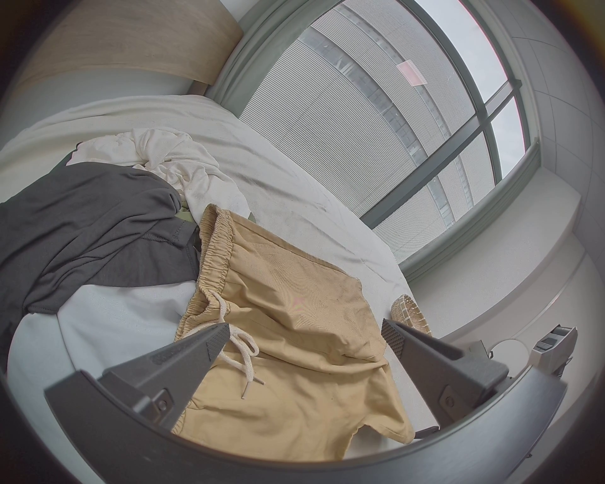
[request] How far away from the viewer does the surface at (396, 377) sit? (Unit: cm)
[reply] about 31.6 centimeters
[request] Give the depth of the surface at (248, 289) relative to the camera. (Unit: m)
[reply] about 0.185 meters
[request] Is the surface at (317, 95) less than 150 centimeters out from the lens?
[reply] yes
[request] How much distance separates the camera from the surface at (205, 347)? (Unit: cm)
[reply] about 6.2 centimeters
